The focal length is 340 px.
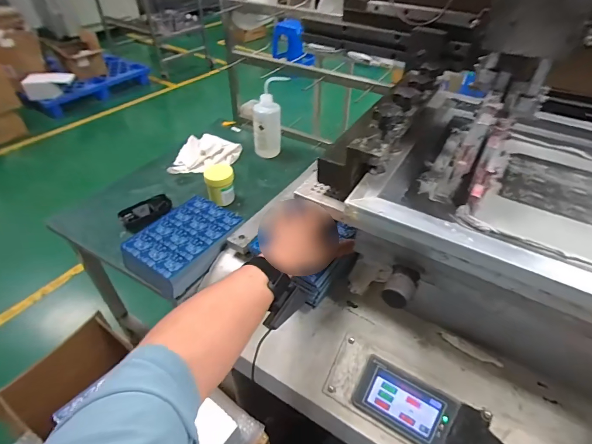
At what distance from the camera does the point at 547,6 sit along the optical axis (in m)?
0.331

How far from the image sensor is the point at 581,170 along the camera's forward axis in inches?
19.79

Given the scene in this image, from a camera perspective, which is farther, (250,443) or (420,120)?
(250,443)

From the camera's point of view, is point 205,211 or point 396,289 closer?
point 396,289

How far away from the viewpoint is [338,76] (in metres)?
1.313

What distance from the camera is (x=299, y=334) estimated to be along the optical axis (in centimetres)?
60.0

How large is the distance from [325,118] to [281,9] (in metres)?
0.930

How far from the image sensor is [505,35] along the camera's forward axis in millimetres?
362

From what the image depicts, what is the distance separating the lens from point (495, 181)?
0.476m

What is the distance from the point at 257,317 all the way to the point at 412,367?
0.263 metres

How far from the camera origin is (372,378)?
1.764ft

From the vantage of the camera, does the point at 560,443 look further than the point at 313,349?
No

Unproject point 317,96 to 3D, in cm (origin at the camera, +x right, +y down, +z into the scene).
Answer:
(11.7, -67.5, 182.0)

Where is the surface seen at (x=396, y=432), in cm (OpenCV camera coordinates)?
(15.4, 32.3, 52.2)

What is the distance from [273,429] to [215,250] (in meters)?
0.507

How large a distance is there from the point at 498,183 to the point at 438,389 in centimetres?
31.1

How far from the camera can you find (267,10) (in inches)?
53.56

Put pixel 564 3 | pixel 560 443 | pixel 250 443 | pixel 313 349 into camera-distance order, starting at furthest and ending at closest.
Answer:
pixel 250 443 → pixel 313 349 → pixel 560 443 → pixel 564 3

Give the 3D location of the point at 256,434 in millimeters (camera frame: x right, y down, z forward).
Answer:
(-82, 445, 709)

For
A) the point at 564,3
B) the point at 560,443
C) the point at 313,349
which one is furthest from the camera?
the point at 313,349

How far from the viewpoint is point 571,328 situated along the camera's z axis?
1.250ft

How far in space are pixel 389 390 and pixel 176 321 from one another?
0.355 m

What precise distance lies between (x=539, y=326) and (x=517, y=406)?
139 mm
